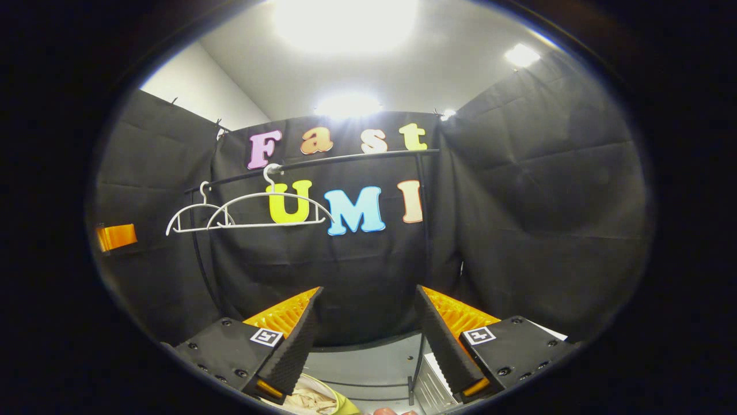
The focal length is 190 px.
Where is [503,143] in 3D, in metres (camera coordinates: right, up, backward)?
(0.647, 0.373, -0.659)

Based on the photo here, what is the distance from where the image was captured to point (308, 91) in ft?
6.999

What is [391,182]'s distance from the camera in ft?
3.813

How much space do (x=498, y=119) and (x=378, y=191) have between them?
87.2 centimetres

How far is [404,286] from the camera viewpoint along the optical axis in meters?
1.115

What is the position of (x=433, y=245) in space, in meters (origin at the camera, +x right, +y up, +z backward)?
(0.415, -0.249, -1.140)

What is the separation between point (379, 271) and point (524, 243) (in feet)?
2.779

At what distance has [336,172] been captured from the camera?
1142 mm

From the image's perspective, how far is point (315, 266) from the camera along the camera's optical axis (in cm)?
105.1

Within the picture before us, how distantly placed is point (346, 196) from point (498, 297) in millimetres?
1084

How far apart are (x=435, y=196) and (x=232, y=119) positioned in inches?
117.28

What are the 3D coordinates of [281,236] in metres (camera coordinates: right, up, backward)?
(-0.555, -0.176, -1.046)

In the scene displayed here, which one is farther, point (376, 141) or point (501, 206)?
point (376, 141)

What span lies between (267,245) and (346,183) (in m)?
0.685

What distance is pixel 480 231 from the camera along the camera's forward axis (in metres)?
0.868

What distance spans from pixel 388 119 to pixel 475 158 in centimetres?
74.1

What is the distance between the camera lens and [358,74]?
1.837 m

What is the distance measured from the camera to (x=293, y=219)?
1074 mm

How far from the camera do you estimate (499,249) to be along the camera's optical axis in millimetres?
712

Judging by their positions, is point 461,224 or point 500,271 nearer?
point 500,271
